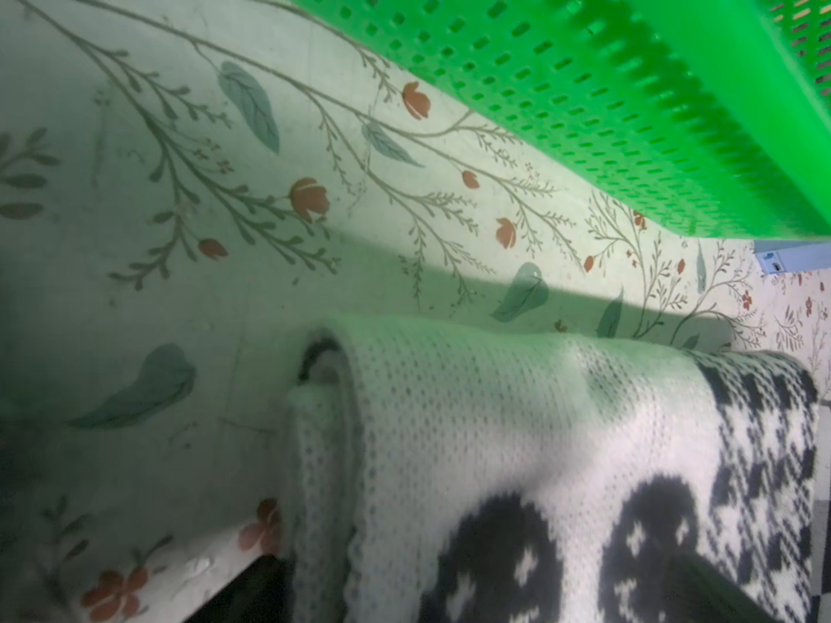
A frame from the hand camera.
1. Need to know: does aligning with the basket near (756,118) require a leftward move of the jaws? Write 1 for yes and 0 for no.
0
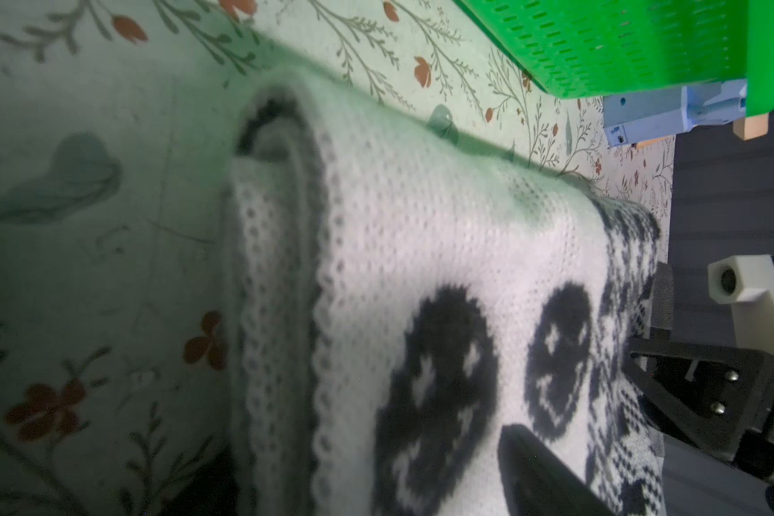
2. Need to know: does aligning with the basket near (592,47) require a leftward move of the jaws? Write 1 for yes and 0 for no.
0
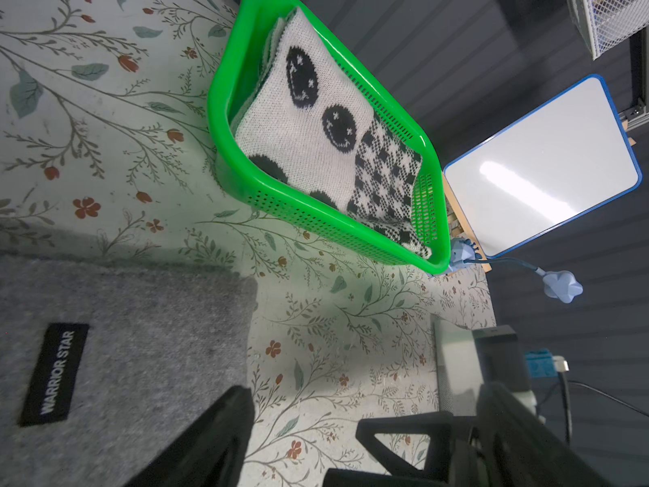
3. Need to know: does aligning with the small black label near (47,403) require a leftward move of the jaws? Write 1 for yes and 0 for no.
1
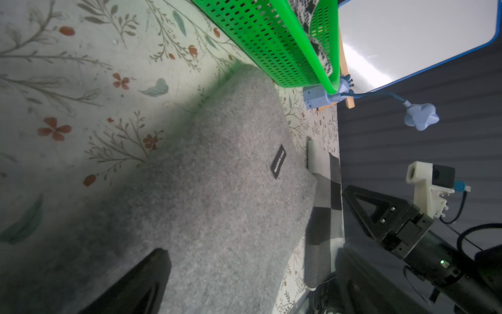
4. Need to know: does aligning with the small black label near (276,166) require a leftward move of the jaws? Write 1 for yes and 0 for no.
0
